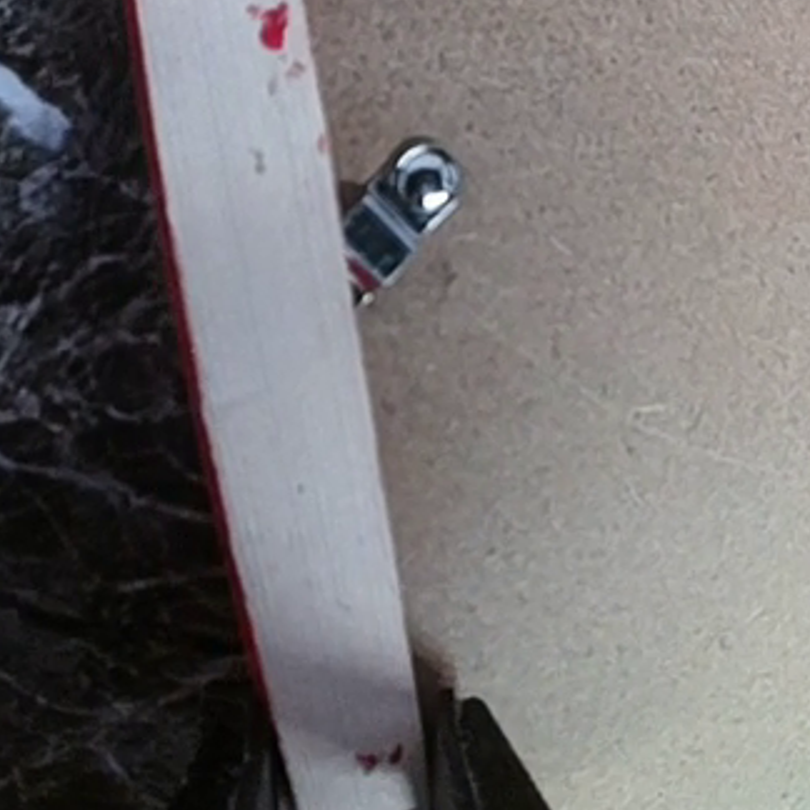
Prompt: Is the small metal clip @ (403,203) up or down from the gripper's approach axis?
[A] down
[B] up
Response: [B] up

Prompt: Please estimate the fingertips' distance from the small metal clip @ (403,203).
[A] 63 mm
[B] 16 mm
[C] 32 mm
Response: [A] 63 mm

